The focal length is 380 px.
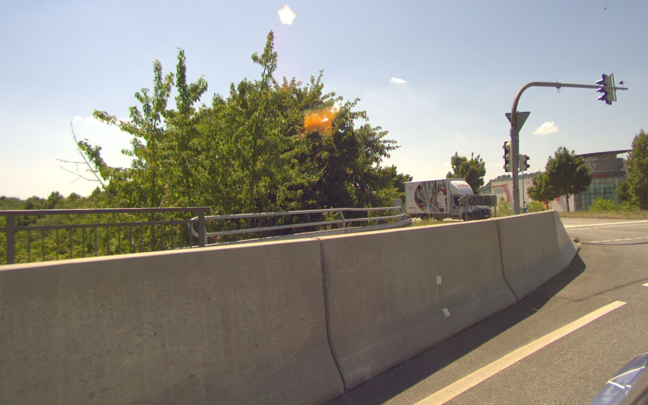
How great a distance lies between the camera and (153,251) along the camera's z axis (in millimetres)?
6411

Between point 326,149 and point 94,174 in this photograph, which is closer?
point 94,174

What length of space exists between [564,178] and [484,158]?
376 inches

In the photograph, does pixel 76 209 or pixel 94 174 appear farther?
pixel 94 174

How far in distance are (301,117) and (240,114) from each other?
549 centimetres

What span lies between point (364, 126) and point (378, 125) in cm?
155

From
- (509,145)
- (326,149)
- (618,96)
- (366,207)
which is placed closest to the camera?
(366,207)

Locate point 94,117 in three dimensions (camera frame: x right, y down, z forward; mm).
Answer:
(-3922, -1405, 6360)

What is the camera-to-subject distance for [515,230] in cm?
605

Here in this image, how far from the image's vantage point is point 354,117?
611 inches

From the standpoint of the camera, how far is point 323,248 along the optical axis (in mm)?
9569

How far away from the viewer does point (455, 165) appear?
51.6 metres

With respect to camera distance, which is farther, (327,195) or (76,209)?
(327,195)

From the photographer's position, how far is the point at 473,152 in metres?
51.9

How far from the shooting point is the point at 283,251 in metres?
7.18

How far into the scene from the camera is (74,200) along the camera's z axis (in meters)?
6.59

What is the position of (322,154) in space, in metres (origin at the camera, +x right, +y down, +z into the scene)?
(-0.05, -1.56, 12.80)

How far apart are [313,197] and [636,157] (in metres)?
43.8

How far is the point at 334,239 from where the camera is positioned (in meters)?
8.23

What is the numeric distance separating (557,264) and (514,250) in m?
2.05

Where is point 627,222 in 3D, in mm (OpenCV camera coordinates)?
(16976, 1038, 21507)

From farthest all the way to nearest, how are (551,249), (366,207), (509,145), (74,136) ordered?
(509,145) > (366,207) > (551,249) > (74,136)

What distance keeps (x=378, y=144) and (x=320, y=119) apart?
2.37 meters
